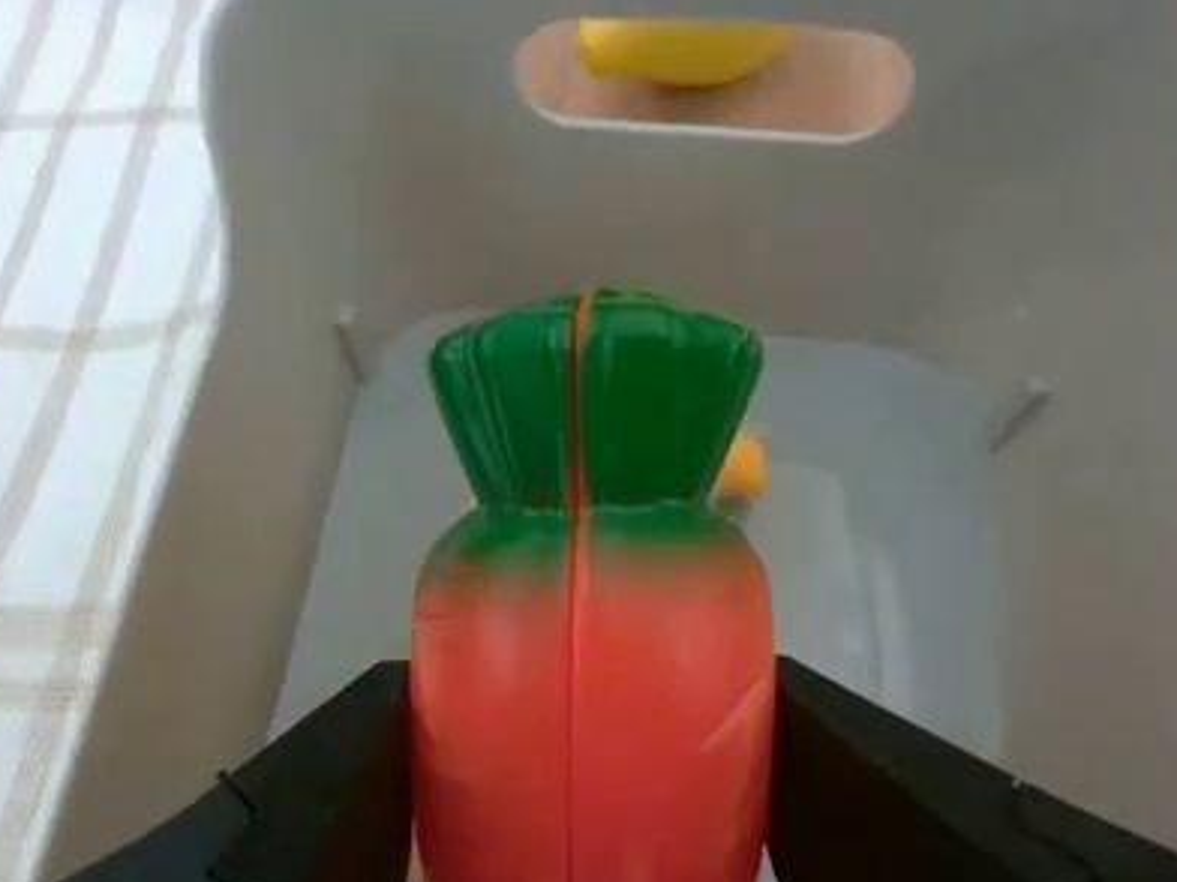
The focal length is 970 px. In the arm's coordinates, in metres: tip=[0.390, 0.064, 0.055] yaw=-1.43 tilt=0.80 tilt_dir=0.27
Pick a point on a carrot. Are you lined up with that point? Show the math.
Carrot: pixel (586, 709)
Going straight down, the gripper lands at: (579, 691)
Offset right in the image ≈ 0.001 m
Offset up in the image ≈ -0.006 m
Image right, in the arm's axes = (cos(yaw), sin(yaw)) = (cos(-1.43), sin(-1.43)) = (0.140, -0.990)
Image up, in the arm's axes = (-sin(yaw), cos(yaw)) = (0.990, 0.140)
Move = offset right · image right + offset up · image up = 0.001 · (0.140, -0.990) + (-0.006) · (0.990, 0.140) = (-0.006, -0.002) m
Target = tip + move = (0.390, 0.064) + (-0.006, -0.002) = (0.384, 0.062) m
Length of the move = √((-0.006)² + (-0.002)²) = 0.006 m
Lined up (within 0.02 m)? 0.006 < 0.02, so yes
